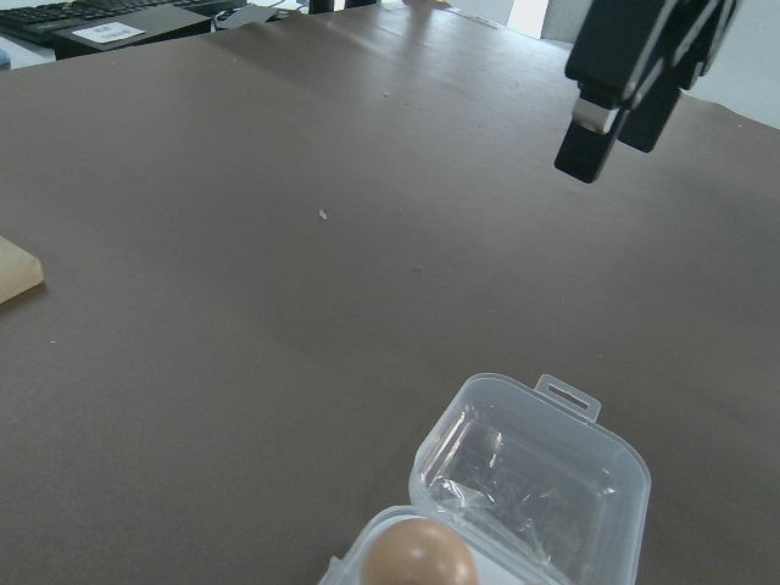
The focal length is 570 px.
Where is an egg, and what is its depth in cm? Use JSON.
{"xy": [418, 551], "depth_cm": 19.2}
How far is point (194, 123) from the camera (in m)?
0.521
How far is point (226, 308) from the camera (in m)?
0.348
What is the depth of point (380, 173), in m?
0.522
